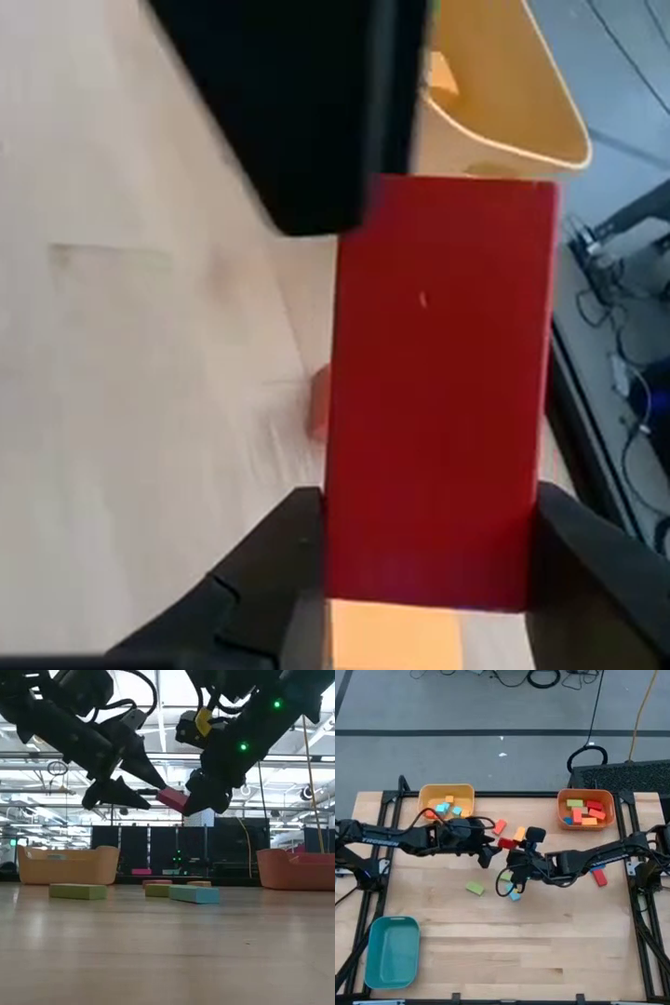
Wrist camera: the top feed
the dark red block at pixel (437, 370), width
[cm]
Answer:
Best guess: 2.9 cm.
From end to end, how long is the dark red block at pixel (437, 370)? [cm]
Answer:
Maybe 6.0 cm.
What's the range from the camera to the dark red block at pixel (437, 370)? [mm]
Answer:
Estimated at 98 mm.
